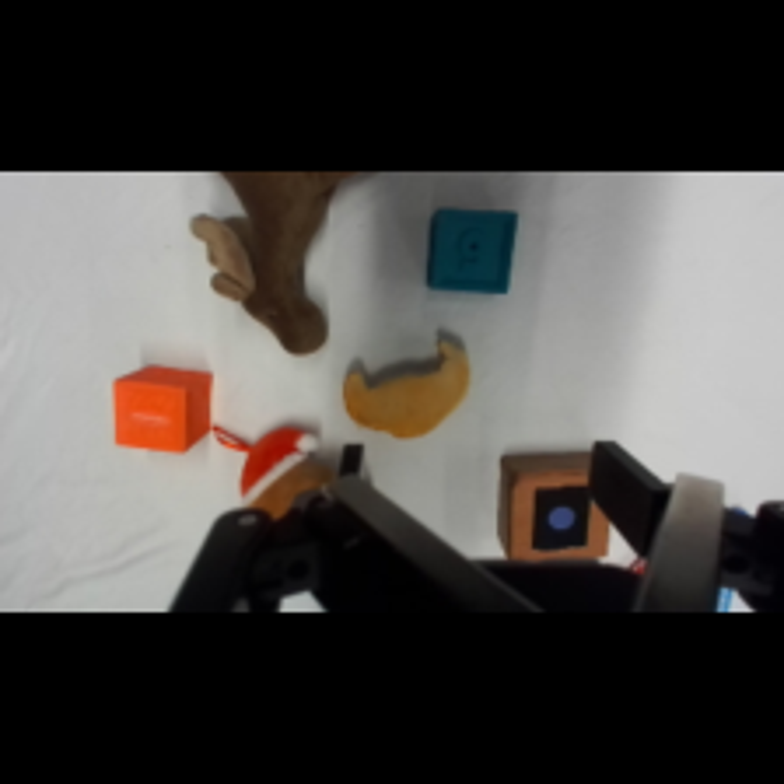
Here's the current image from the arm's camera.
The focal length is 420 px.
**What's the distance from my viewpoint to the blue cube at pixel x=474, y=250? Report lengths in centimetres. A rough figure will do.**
30

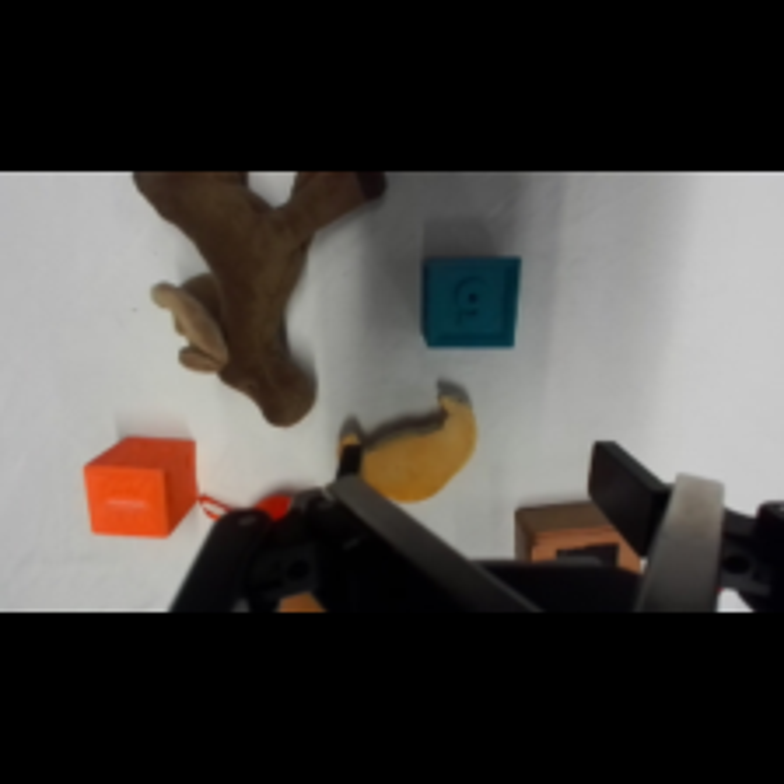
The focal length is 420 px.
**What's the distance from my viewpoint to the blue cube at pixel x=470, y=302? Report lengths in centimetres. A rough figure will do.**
27

